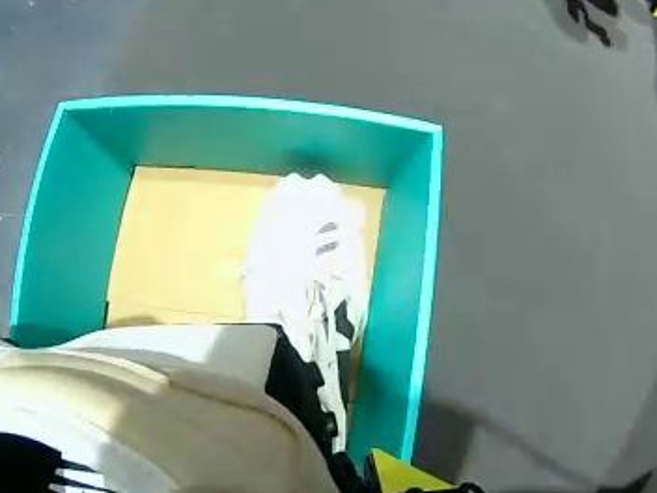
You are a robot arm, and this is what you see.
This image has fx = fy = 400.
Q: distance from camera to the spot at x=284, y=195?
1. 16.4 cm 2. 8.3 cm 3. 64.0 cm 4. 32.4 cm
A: 4
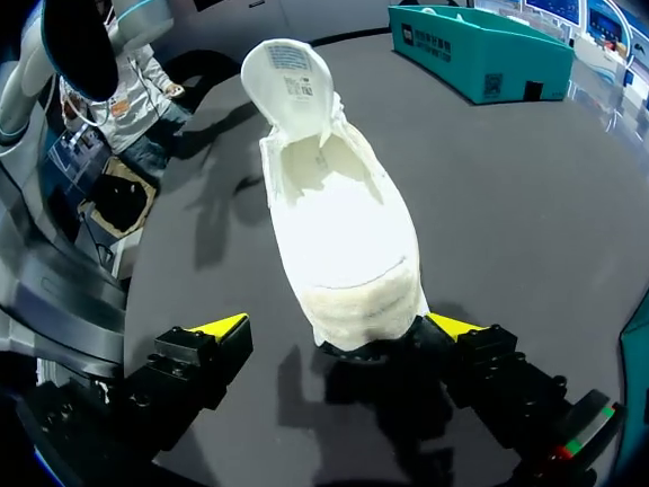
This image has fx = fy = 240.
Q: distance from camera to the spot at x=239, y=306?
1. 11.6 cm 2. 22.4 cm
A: 2
